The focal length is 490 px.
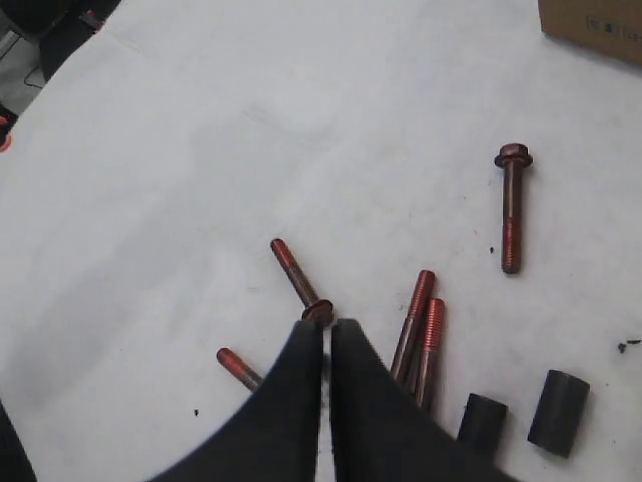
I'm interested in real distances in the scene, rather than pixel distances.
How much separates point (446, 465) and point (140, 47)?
535mm

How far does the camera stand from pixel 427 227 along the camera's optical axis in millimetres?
293

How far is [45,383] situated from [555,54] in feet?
1.393

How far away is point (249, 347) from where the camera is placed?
1.025 ft

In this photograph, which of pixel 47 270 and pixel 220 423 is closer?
pixel 220 423

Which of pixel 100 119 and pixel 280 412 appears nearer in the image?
pixel 280 412

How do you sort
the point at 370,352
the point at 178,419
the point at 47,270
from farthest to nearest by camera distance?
the point at 47,270 → the point at 178,419 → the point at 370,352

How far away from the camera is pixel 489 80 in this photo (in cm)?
31.5

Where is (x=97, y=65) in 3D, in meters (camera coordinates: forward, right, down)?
(0.536, -0.246, -0.165)

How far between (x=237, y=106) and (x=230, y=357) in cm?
20.8

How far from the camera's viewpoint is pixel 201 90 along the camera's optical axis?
1.446 feet

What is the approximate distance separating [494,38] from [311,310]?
0.213 m

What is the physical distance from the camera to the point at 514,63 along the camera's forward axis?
1.026ft

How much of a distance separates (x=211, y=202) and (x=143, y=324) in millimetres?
101

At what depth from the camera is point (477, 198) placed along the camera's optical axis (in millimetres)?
287

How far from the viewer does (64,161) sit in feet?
1.599

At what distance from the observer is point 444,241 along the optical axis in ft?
0.935

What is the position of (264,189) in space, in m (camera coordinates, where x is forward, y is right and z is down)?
(0.361, -0.045, -0.022)

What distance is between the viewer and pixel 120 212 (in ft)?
1.378

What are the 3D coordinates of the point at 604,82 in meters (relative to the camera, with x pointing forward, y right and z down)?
(0.282, 0.158, -0.077)

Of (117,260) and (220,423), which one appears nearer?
(220,423)

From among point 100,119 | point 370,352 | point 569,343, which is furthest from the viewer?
point 100,119

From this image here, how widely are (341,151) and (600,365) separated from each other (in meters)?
0.200
